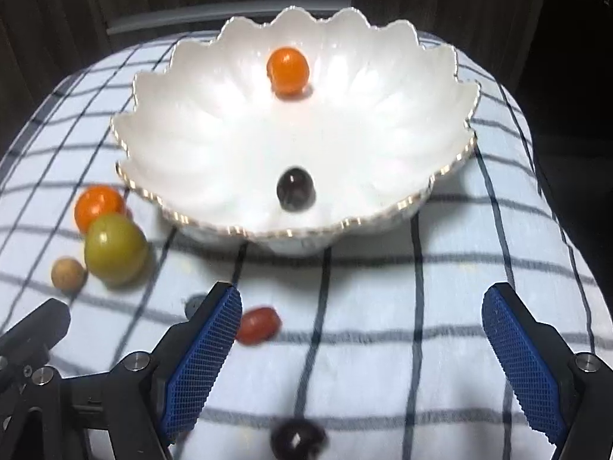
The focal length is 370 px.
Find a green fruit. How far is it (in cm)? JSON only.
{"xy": [117, 245], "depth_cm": 19.3}
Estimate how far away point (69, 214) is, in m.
0.245
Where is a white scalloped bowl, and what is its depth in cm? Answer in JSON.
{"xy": [378, 124], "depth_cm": 33.0}
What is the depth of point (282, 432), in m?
0.146
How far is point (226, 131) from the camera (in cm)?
31.7
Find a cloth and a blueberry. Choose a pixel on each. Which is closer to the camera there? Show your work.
Cloth: pixel (381, 353), depth ≈ 19.6 cm
Blueberry: pixel (295, 186), depth ≈ 24.7 cm
Comparison: 19.6 < 24.7
Answer: cloth
